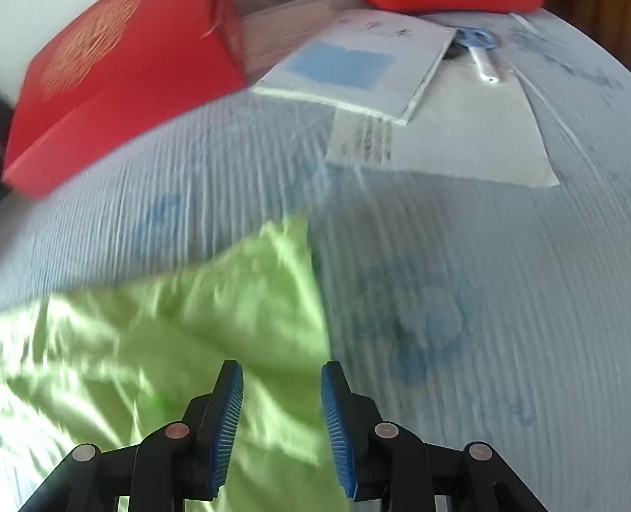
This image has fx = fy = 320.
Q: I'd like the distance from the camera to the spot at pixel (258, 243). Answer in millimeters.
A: 213 mm.
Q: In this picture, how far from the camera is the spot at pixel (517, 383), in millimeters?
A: 152 mm.
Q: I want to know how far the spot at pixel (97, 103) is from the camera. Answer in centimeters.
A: 26.2 cm.
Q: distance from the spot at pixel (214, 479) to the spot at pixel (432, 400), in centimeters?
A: 14.1 cm.
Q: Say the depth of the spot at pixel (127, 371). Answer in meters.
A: 0.186 m.
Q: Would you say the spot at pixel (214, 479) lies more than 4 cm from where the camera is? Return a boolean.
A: True
